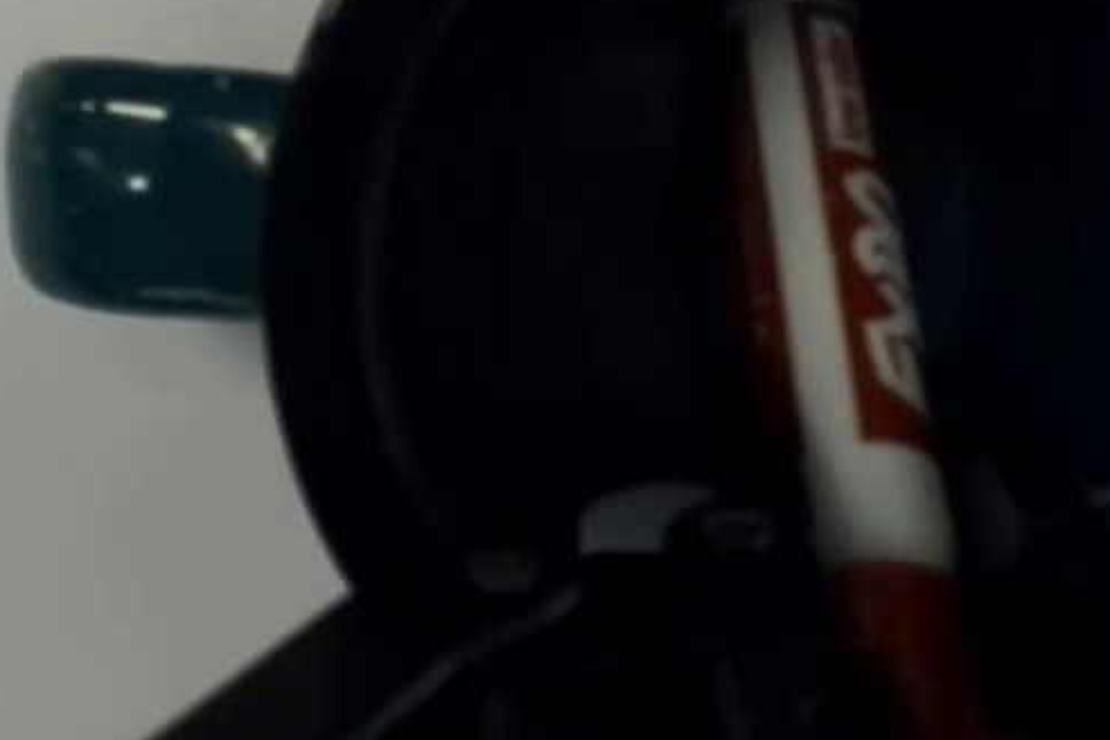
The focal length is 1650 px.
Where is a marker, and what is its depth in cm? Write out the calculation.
Location: (811, 231)
Edge pixels: (795, 427), (925, 401)
Span in the image = √((925 − 795)² + (427 − 401)²) = 133 px
Real span ≈ 1.2 cm
Depth = focal length × real span / span in the image = 1650 × 1.2 / 133 = 14.9 cm
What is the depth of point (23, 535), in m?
0.24
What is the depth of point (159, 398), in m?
0.24
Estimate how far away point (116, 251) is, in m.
0.17
